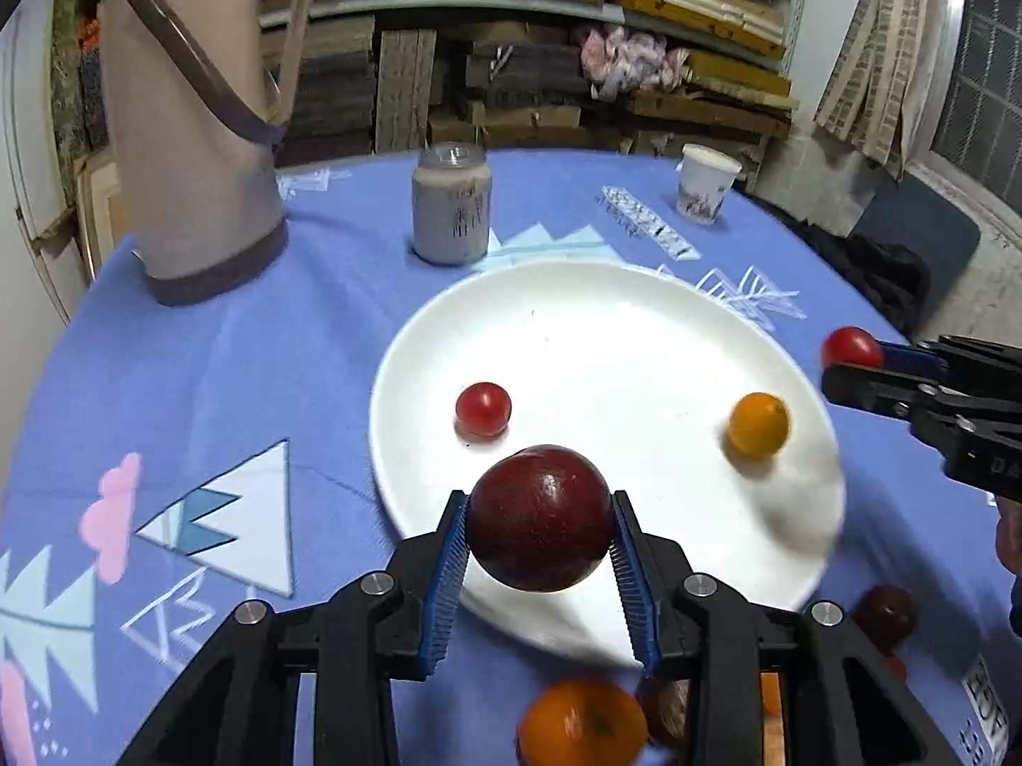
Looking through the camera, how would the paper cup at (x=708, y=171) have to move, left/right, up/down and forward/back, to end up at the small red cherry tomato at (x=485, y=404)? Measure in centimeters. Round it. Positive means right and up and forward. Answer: -22, -26, -21
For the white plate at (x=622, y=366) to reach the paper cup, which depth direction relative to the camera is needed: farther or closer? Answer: farther
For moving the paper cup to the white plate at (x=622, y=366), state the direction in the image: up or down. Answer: down
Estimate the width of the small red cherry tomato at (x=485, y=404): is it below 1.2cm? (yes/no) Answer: No.
